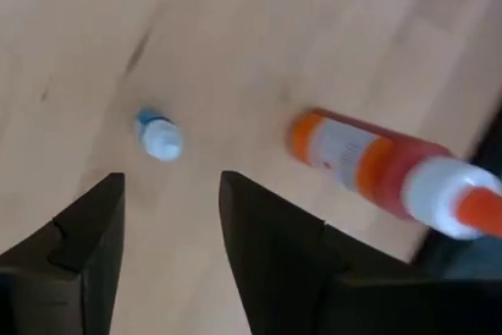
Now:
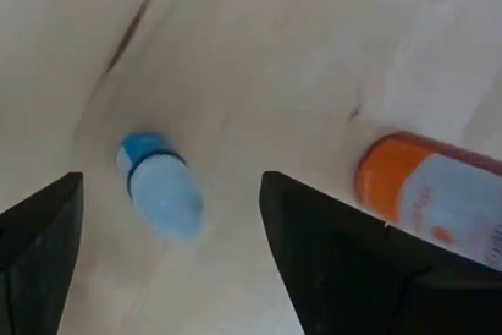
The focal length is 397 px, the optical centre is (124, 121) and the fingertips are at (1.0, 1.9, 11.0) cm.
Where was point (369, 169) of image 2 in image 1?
[293, 131]
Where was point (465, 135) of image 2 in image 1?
[364, 106]
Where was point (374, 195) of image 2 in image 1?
[297, 147]
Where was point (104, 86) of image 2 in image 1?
[125, 80]
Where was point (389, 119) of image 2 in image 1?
[309, 98]
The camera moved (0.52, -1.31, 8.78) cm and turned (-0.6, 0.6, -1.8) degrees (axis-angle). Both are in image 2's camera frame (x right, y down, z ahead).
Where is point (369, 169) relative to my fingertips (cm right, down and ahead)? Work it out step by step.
Same point in image 1: (293, 131)
Lens distortion: small
Corrected for the turn = (293, 131) rotated by (0.6, -0.6, 1.8) degrees = (288, 132)
Disparity in x = 288 - 369 = -81 px
Pixels from centre = 288 - 124 = 164 px
Depth = (focal length × move right - pixels from centre × move ahead) / disparity = (397 × 0.52 - 164 × 8.78) / (-81) = (206.44 - 1439.92) / (-81) = -1233.48 / (-81) = 15.2 cm
Right of the camera = (x - centre x) × depth / focal length = (369 - 124) × 15.2 / 397 = 9.4 cm
Down from the camera = (y - centre y) × depth / focal length = (169 - 121) × 15.2 / 397 = 1.8 cm
From the fingertips = (right, down, depth) - fingertips = (9.4, 1.8, 15.2) - (1.0, 1.9, 11.0) = (8.4, -0.1, 4.2) cm
Between the fingers? no
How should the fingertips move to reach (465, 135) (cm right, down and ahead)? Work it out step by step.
Same point in image 1: (364, 106)
Lens distortion: small
Corrected for the turn = (364, 106) rotated by (0.6, -0.6, 1.8) degrees = (359, 109)
Disparity in x = 359 - 465 = -106 px
Pixels from centre = 359 - 124 = 235 px
Depth = (focal length × move right - pixels from centre × move ahead) / disparity = (397 × 0.52 - 235 × 8.78) / (-106) = (206.44 - 2063.3) / (-106) = -1856.86 / (-106) = 17.5 cm
Right of the camera ≈ 15.3 cm
Down from the camera ≈ 0.6 cm
From the fingertips = (right, down, depth) - fingertips = (15.3, 0.6, 17.5) - (1.0, 1.9, 11.0) = (14.3, -1.3, 6.5) cm
Between the fingers? no
